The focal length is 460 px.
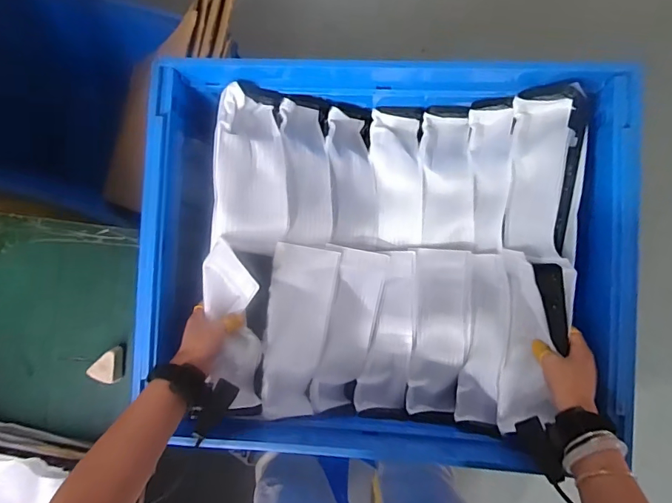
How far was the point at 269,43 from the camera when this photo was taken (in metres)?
1.89

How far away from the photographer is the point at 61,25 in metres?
1.29

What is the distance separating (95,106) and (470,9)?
4.500 ft

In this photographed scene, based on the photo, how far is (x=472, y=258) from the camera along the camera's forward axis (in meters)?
0.66

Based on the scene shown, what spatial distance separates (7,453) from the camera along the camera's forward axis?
0.63m

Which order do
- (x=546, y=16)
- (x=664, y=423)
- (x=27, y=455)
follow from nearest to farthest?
(x=27, y=455)
(x=546, y=16)
(x=664, y=423)

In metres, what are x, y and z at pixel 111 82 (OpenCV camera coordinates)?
(-0.700, -0.527, 1.439)

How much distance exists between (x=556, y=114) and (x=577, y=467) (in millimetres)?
408

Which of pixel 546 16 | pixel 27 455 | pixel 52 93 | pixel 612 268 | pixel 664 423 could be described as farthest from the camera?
pixel 664 423

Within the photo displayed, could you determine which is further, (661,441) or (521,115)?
(661,441)

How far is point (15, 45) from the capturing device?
3.945 ft

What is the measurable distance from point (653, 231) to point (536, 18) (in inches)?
42.90

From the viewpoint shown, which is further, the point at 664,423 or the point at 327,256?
the point at 664,423

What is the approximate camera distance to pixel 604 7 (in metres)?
1.67

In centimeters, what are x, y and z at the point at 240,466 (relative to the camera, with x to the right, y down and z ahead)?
(-24.9, 56.2, 120.8)

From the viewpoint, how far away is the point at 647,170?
6.171 ft

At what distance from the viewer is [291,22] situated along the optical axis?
184.9 centimetres

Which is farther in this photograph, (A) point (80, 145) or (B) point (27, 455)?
(A) point (80, 145)

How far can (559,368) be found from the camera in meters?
0.55

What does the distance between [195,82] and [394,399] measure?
0.56 metres

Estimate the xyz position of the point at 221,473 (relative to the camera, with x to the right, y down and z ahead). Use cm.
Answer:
(-29.1, 56.3, 117.5)

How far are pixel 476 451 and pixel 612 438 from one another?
22.3 centimetres

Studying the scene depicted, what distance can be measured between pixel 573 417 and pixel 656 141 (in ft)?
5.85
